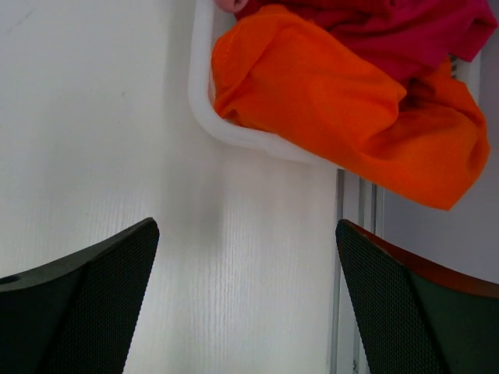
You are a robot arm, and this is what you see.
After a vertical flip of this frame, where would the orange shirt near <327, 102> appear: right or left? Format: JSON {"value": "right"}
Which vertical edge of the picture, right or left, is nearest to the orange shirt near <327, 102>? Format: JSON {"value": "right"}
